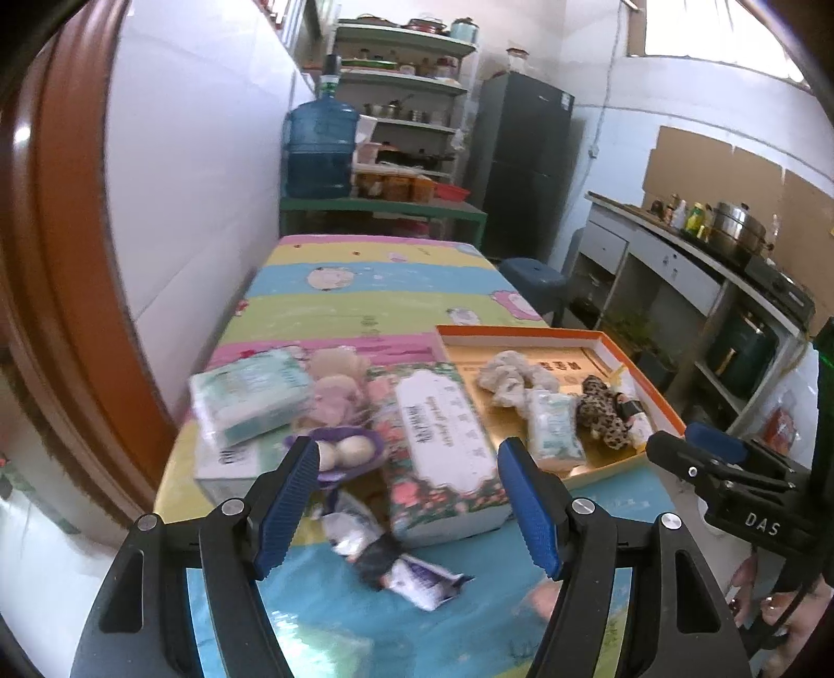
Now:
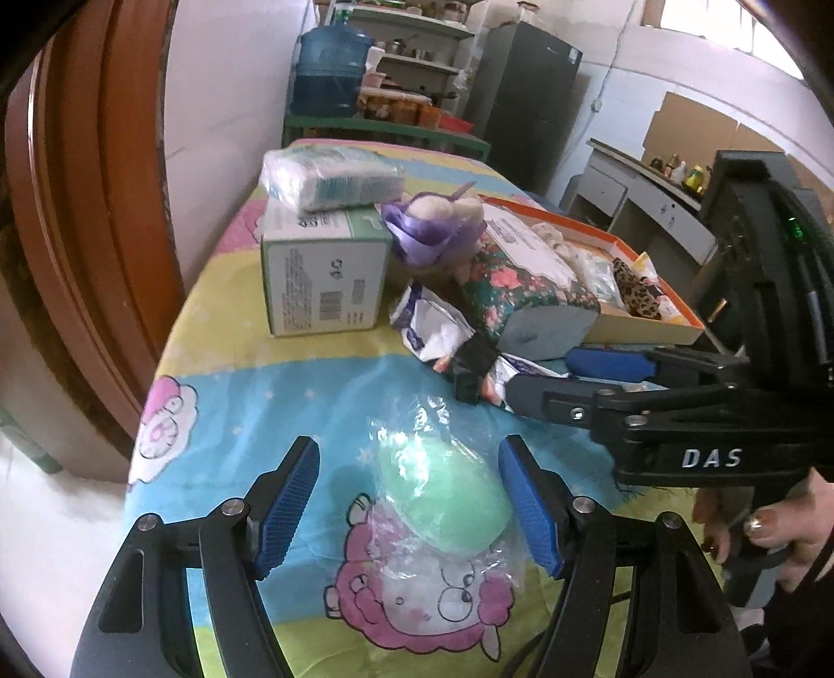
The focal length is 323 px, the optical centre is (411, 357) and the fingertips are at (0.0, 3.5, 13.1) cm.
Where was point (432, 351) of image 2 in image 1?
[343, 549]
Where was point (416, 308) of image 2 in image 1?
[326, 519]
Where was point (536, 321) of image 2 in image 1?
[436, 526]
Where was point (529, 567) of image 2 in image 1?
out of view
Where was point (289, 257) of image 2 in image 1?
[217, 487]
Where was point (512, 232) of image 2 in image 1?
[433, 420]
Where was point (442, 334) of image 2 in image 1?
[349, 538]
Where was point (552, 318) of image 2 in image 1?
[455, 522]
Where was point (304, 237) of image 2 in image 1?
[224, 476]
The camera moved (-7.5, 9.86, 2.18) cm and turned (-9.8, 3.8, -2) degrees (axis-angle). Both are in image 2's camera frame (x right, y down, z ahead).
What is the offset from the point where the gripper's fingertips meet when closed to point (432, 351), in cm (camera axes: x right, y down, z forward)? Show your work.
Same point in image 1: (343, 549)
Lens distortion: too large to triangulate
Estimated depth ≈ 18.3 cm
Right of the camera = (x - centre x) · depth / focal length = (432 - 411) · 18.3 / 323 = 1.2 cm
Down from the camera = (y - centre y) · depth / focal length = (351 - 357) · 18.3 / 323 = -0.3 cm
From the fingertips = (right, down, depth) - fingertips = (1.2, -0.3, 18.3) - (0.0, 3.5, 13.1) = (1.2, -3.8, 5.2) cm
Would the fingertips close on that exact spot? no
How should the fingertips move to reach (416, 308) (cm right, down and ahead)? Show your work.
Same point in image 1: (326, 519)
Lens distortion: too large to triangulate
Estimated depth ≈ 18.0 cm
Right of the camera = (x - centre x) · depth / focal length = (416 - 411) · 18.0 / 323 = 0.3 cm
Down from the camera = (y - centre y) · depth / focal length = (308 - 357) · 18.0 / 323 = -2.7 cm
From the fingertips = (right, down, depth) - fingertips = (0.3, -2.7, 18.0) - (0.0, 3.5, 13.1) = (0.3, -6.2, 4.9) cm
Would the fingertips close on that exact spot? no
